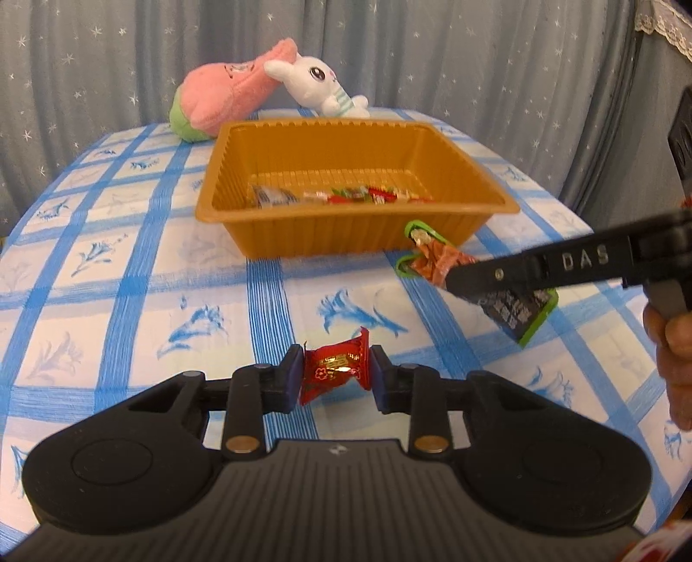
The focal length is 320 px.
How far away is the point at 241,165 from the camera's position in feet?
1.14

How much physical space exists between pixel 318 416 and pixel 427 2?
913 millimetres

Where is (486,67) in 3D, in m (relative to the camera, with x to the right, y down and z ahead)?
(0.418, -0.582, 0.703)

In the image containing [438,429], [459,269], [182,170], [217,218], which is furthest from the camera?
[182,170]

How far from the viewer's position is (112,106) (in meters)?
0.55

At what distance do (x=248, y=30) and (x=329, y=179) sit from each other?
51.9 cm

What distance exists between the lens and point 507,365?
0.665 ft

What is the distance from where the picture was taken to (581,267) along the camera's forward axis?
0.09 metres

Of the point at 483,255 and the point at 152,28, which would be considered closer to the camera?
the point at 483,255

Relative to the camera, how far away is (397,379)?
0.328 feet

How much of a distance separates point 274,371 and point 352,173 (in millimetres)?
333

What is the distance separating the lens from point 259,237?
24.2 centimetres

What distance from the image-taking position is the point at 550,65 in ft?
2.43

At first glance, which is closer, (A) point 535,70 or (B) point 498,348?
(B) point 498,348

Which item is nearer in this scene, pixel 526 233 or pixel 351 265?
pixel 351 265

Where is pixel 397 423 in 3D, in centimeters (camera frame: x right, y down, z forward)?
(3.5, 8.7, 17.1)

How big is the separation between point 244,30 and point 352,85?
11.81 inches

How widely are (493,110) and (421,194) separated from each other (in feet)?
2.56

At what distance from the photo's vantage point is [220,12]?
534mm

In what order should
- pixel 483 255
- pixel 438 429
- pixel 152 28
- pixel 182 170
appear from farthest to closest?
pixel 152 28 > pixel 182 170 > pixel 483 255 > pixel 438 429

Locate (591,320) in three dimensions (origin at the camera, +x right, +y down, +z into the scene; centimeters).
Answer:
(24.4, 4.5, 23.7)

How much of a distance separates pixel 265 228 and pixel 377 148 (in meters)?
0.23

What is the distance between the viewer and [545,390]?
18.6 centimetres
